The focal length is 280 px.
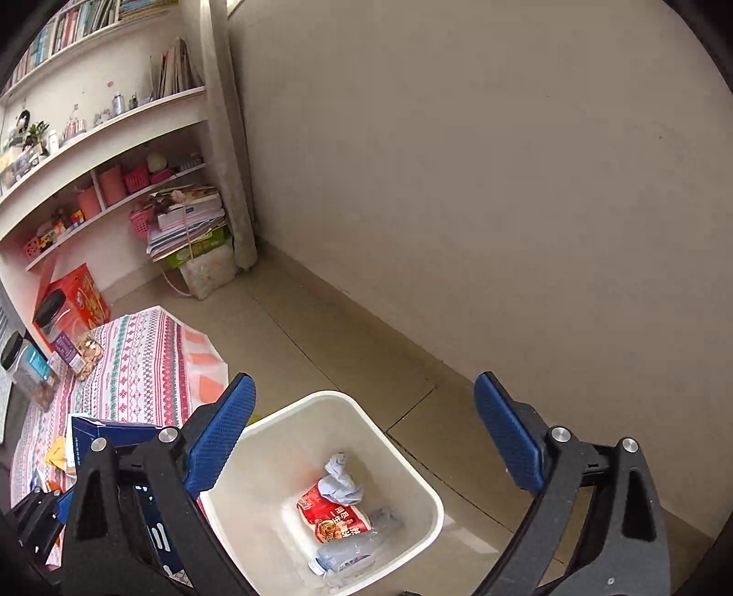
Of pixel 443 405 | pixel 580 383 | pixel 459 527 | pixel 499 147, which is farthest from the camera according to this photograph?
pixel 443 405

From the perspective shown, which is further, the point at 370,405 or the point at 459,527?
the point at 370,405

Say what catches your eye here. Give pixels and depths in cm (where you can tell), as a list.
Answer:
- crumpled pale paper ball (341, 482): 37.9 cm
- clear plastic bottle (353, 548)
- red wrapper (332, 516): 36.2 cm

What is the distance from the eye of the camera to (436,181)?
0.40 m

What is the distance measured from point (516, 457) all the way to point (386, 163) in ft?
1.57

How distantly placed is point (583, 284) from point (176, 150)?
131.7 centimetres

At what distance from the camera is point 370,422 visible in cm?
29.1

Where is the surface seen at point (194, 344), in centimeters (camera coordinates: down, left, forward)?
(9.8, 37.6, 52.6)

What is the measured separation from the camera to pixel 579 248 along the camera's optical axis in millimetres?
269

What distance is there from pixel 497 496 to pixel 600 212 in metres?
0.50

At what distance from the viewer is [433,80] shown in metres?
0.30

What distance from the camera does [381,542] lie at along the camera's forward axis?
0.999ft

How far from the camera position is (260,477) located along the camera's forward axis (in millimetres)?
331

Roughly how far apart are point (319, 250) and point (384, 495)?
0.62m

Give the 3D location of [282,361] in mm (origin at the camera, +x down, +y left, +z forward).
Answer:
(160, 220, 700)

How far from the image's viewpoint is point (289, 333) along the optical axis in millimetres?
781

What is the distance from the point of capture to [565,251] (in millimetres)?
288

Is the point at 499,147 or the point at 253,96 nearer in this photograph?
the point at 499,147
